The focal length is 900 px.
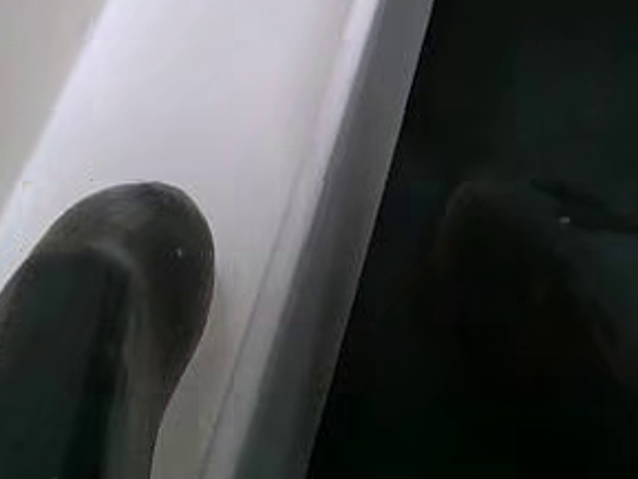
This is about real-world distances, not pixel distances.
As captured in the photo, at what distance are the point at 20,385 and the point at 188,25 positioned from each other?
97 millimetres

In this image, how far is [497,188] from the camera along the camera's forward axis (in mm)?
92

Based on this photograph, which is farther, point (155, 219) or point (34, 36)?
point (34, 36)

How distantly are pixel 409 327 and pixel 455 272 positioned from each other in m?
0.01

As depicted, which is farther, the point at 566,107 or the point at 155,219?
the point at 566,107

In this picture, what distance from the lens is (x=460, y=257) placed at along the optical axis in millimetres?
93

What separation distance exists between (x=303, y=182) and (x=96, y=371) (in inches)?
2.14

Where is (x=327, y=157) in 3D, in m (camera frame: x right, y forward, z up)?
(0.001, 0.110, 0.010)

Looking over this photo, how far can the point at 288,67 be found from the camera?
13.6 cm

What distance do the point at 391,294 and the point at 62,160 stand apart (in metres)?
0.06

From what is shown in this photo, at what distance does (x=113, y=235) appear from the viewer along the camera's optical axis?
8.0 centimetres

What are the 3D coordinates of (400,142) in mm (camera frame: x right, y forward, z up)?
(11, 124, 13)

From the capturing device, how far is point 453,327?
0.339 feet

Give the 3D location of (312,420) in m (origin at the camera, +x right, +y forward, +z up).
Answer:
(-0.001, 0.098, -0.019)

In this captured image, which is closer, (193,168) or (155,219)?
(155,219)

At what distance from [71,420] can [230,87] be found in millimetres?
85

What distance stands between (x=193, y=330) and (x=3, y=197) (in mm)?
60

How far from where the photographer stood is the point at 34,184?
5.24 inches

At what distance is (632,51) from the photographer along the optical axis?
0.428 feet

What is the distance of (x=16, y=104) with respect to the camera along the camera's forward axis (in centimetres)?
14.1

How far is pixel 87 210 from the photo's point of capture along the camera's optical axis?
0.09m
